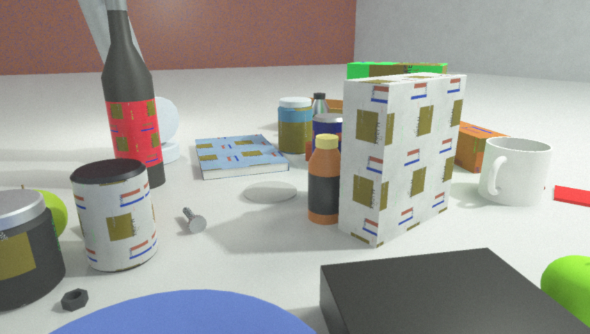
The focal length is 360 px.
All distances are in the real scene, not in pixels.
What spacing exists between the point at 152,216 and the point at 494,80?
250.5 centimetres

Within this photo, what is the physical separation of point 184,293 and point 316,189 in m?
0.219

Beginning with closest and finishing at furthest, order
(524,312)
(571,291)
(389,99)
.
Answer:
1. (524,312)
2. (571,291)
3. (389,99)

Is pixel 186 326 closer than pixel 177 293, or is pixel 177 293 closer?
pixel 186 326

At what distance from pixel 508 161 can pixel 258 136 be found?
54.3 cm

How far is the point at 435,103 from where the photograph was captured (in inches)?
17.23

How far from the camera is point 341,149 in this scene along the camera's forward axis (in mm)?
443

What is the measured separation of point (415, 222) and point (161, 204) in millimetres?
375

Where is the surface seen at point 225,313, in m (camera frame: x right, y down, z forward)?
(-0.059, 0.125, 0.307)

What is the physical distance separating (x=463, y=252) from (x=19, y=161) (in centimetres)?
86.8

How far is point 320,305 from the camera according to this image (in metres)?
0.336

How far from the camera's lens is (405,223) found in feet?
1.523

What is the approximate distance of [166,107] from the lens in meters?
0.726

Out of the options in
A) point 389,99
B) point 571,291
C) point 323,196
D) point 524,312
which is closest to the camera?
point 524,312

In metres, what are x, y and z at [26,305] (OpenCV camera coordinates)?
(-0.256, 0.132, 0.343)

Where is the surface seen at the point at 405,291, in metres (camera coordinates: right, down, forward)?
(0.089, 0.100, 0.290)

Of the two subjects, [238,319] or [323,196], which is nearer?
[238,319]

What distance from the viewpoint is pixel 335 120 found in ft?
1.667

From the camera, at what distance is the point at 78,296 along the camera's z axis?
349 mm

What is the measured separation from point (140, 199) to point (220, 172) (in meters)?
0.278

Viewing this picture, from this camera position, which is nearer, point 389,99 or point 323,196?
point 389,99

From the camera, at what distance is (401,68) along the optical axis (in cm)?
60.5

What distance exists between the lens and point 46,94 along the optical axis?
1.804 meters
